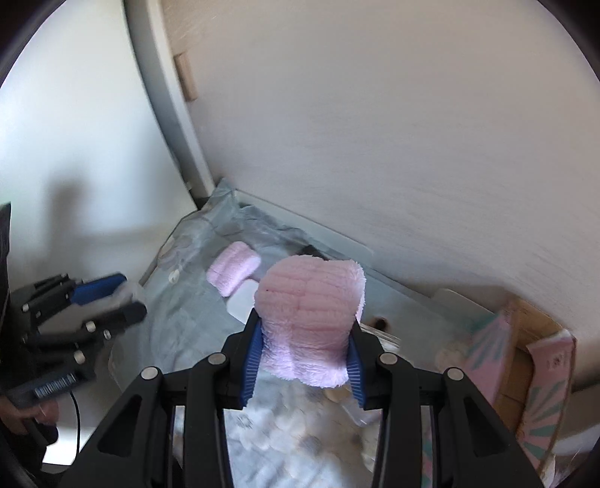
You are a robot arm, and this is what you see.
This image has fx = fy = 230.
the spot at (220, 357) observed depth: 2.9 inches
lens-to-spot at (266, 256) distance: 13.3 inches
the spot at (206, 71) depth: 8.2 inches
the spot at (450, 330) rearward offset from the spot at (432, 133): 4.2 inches
